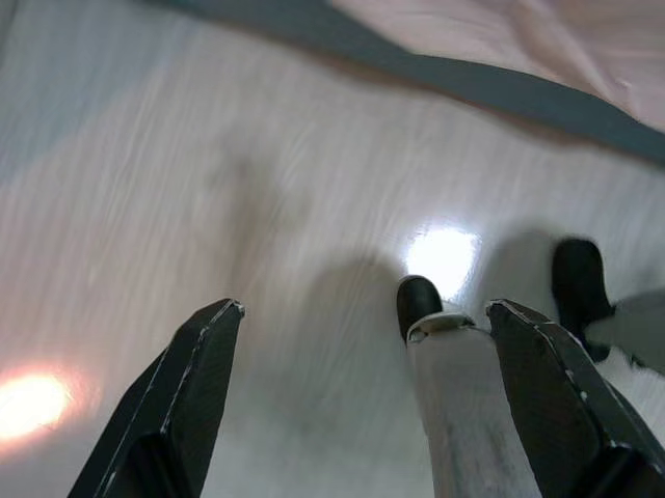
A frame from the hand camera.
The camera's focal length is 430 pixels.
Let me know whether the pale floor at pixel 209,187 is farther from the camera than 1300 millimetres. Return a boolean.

False

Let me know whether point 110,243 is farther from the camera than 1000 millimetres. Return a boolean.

False

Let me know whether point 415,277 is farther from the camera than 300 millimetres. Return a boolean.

True

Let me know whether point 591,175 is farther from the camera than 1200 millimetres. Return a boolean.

False

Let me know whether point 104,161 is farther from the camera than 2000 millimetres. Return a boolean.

False

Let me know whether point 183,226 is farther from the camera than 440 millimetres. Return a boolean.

True

